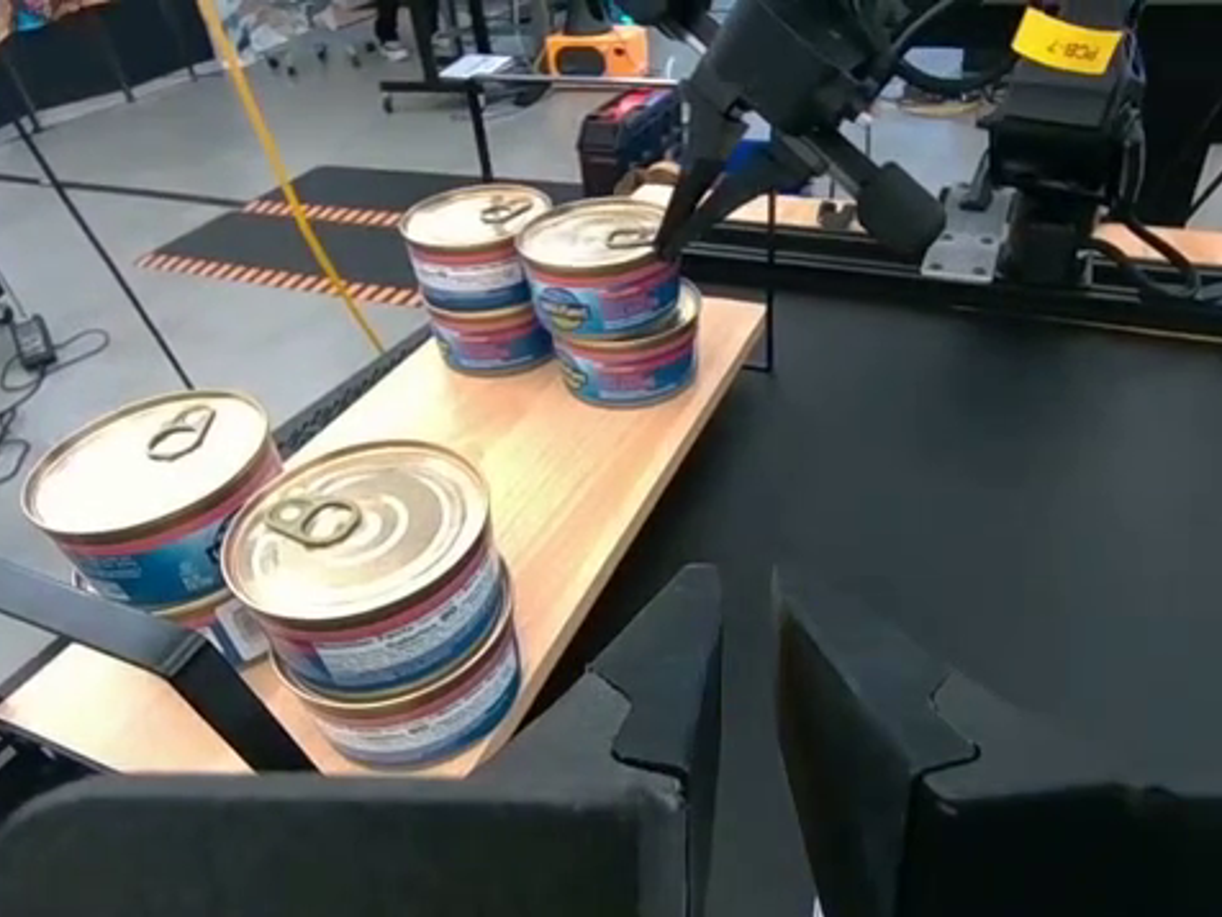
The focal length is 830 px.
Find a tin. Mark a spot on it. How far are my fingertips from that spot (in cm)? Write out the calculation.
Where the fingertips would meet: pixel (738, 616), depth ≈ 11.0 cm
Tin: pixel (137, 489), depth ≈ 30.2 cm
Forward = object depth - fingertip depth = 30.2 - 11.0 = 19.2 cm
Right of the fingertips ≈ -20.2 cm
Down from the fingertips ≈ -1.2 cm
Straight-line distance = √(forward² + right² + down²) = √(19.2² + (-20.2)² + (-1.2)²) = 27.9 cm
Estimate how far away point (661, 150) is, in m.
2.659
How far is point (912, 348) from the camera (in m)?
0.577
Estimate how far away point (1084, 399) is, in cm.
51.5
